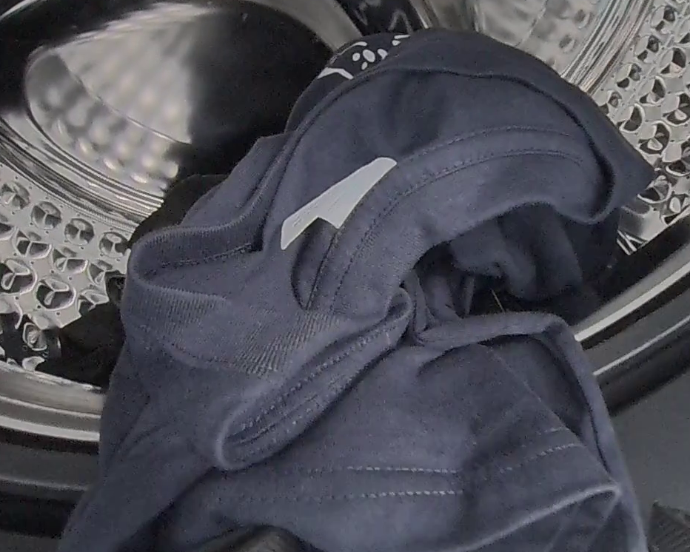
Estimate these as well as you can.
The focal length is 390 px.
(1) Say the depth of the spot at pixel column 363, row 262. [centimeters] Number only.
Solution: 10.8
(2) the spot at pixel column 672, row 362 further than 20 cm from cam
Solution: no
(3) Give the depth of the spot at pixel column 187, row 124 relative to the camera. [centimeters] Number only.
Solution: 27.6
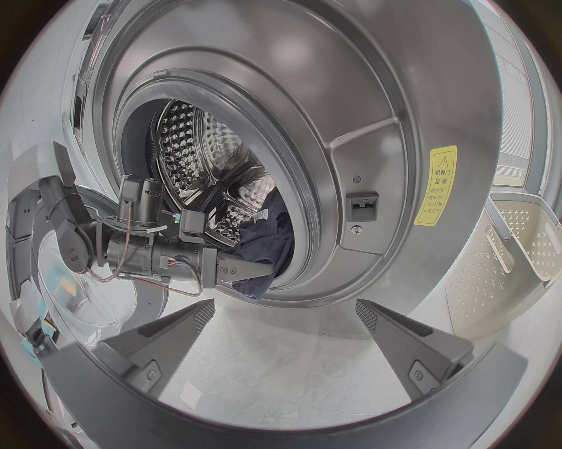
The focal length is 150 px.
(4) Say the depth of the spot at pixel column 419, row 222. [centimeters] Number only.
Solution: 8.1
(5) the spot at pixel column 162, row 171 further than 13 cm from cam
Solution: yes
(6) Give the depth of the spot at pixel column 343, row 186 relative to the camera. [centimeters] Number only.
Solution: 9.4
